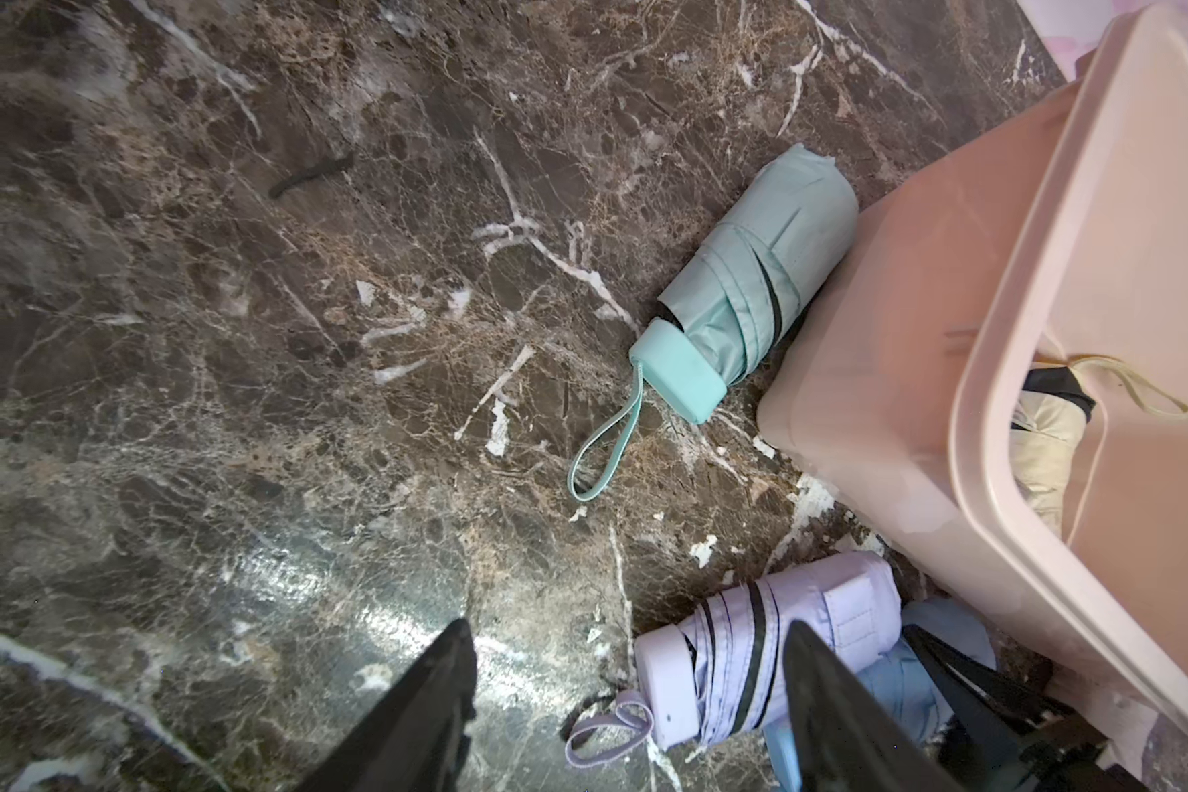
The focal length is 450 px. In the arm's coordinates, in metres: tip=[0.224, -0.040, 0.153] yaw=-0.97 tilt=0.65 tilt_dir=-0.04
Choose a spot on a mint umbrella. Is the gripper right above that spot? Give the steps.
Mint umbrella: pixel (758, 267)
Spot straight below the gripper: (510, 507)
Error right in the picture ≈ 0.119 m
Error up in the picture ≈ 0.115 m
Picture right, in the arm's axes = (cos(yaw), sin(yaw)) = (cos(-0.97), sin(-0.97)) = (0.565, -0.825)
Picture up, in the arm's axes = (-sin(yaw), cos(yaw)) = (0.825, 0.565)
Move = error right * picture right + error up * picture up = 0.119 * (0.565, -0.825) + 0.115 * (0.825, 0.565) = (0.162, -0.033) m
New position = tip + move = (0.224, -0.040) + (0.162, -0.033) = (0.386, -0.073) m
Length of the move = sqrt(0.162^2 + (-0.033)^2) = 0.165 m
Lined up (within 0.02 m)? 0.165 >= 0.02, so no
